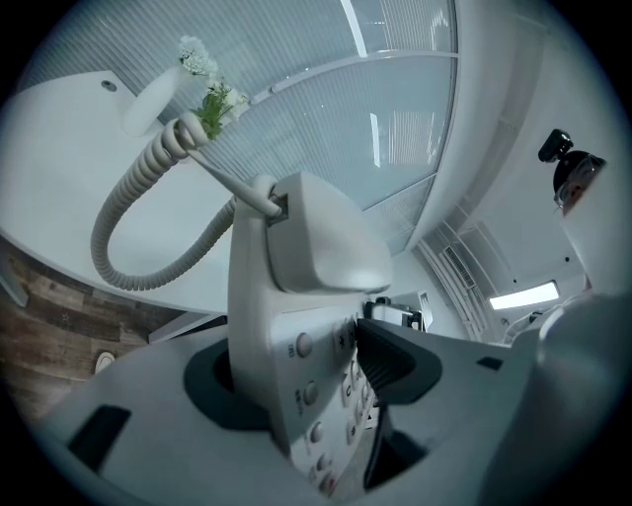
whats closer to the camera the spot at pixel (432, 233) or the spot at pixel (418, 182) -> The spot at pixel (418, 182).
What distance is the spot at pixel (456, 264) from the camera at, in millimeters? -> About 2293 mm.
Check if the spot at pixel (288, 323) is closer to camera than the spot at pixel (342, 376). Yes or no? -> Yes.
